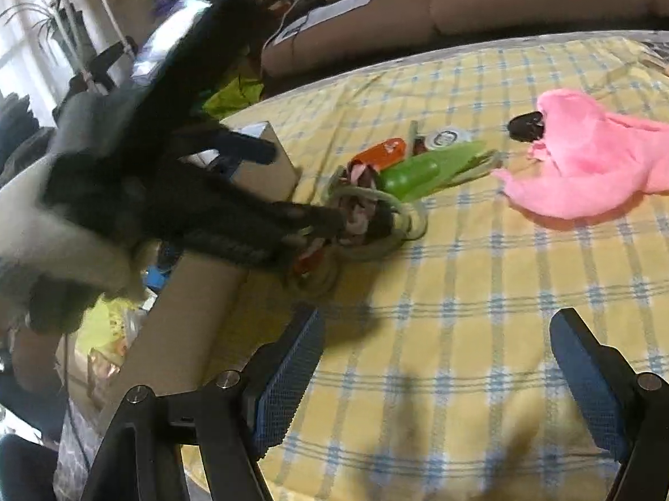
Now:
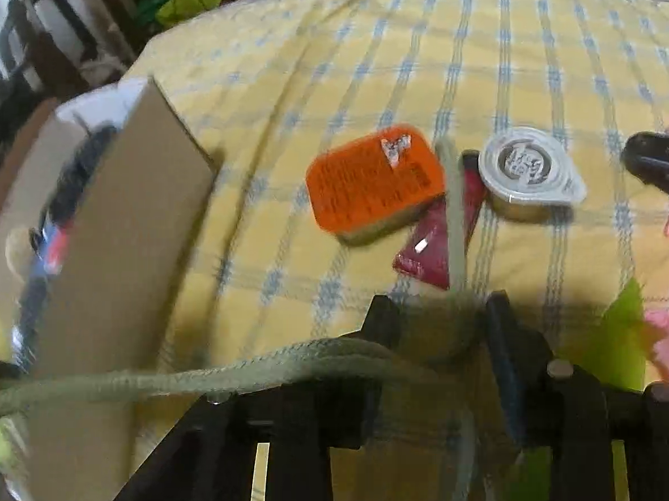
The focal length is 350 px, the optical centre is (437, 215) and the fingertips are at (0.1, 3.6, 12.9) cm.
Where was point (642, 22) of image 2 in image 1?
[547, 60]
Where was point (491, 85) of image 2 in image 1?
[443, 116]
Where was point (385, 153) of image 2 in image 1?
[386, 149]
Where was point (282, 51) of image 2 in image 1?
[328, 118]
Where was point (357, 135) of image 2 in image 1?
[373, 147]
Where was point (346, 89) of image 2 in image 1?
[368, 132]
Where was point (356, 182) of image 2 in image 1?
[371, 160]
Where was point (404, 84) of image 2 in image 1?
[399, 125]
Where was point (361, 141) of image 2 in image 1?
[374, 147]
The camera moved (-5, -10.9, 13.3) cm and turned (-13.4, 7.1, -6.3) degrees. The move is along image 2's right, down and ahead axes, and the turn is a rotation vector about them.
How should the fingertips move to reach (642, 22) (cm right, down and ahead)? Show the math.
In image 1: (547, 60)
Lens distortion: too large to triangulate
Estimated depth ≈ 21.2 cm
Right of the camera ≈ 16.3 cm
Down from the camera ≈ -15.4 cm
Offset = (right, down, depth) - fingertips = (16.3, -15.4, 21.2) - (0.1, 3.6, 12.9) = (16.2, -19.0, 8.3) cm
Between the fingers? no
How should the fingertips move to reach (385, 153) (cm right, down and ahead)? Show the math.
In image 1: (386, 149)
Lens distortion: small
Without the rotation = (386, 149) rotated by (13.4, -7.1, 6.3) degrees = (348, 47)
Parallax in y = 47 - 153 = -106 px
Pixels from centre = 47 - 215 = -168 px
Depth = (focal length × move down - pixels from centre × move ahead) / parallax = (350 × (-10.9) - (-168) × 13.3) / (-106) = (-3815 - (-2234.4)) / (-106) = -1580.6 / (-106) = 14.9 cm
Right of the camera = (x - centre x) × depth / focal length = (385 - 437) × 14.9 / 350 = -2.2 cm
Down from the camera = (y - centre y) × depth / focal length = (153 - 215) × 14.9 / 350 = -2.6 cm
Offset = (right, down, depth) - fingertips = (-2.2, -2.6, 14.9) - (0.1, 3.6, 12.9) = (-2.3, -6.2, 2.0) cm
Between the fingers? no
